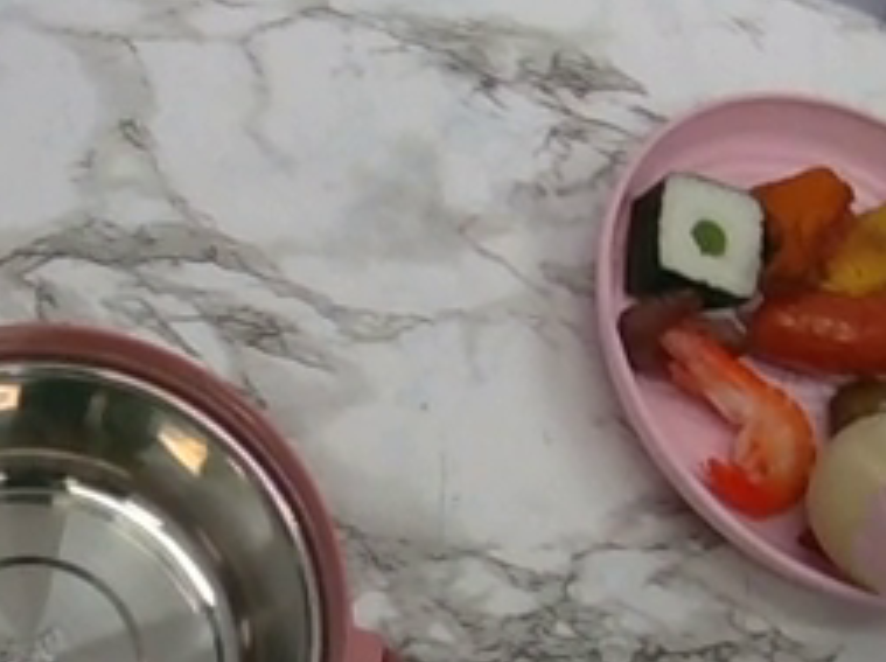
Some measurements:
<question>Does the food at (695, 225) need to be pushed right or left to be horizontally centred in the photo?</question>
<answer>left</answer>
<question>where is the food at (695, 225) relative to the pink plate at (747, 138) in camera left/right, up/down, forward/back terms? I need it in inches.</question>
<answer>left by 1.3, down by 1.7, back by 1.7</answer>
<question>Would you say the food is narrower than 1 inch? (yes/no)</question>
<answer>no</answer>
